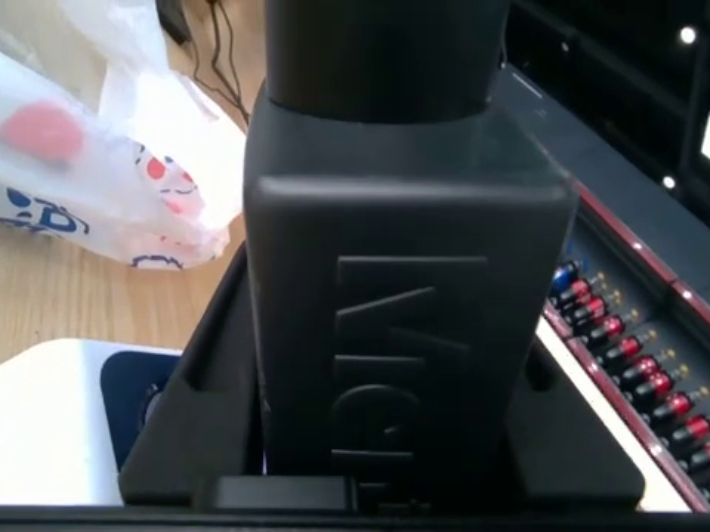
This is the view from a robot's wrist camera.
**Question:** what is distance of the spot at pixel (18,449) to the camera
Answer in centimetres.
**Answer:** 10.3 centimetres

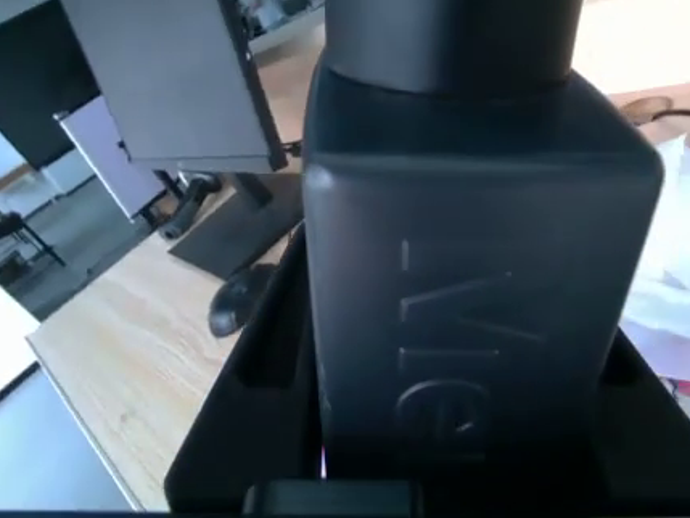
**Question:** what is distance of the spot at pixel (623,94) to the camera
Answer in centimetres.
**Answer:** 44.1 centimetres

